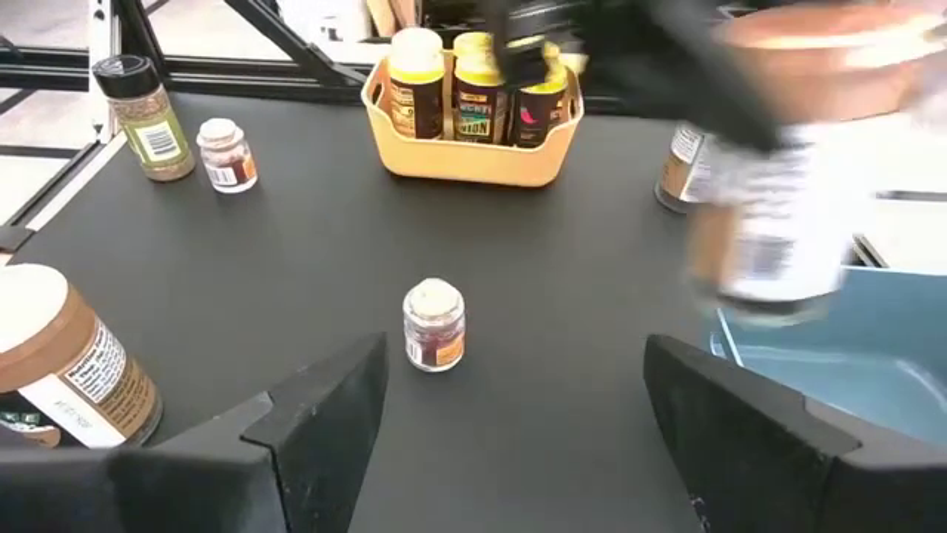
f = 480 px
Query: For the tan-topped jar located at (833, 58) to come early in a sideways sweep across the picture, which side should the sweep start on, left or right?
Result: Right
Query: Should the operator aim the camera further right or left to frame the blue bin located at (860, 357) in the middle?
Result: Right
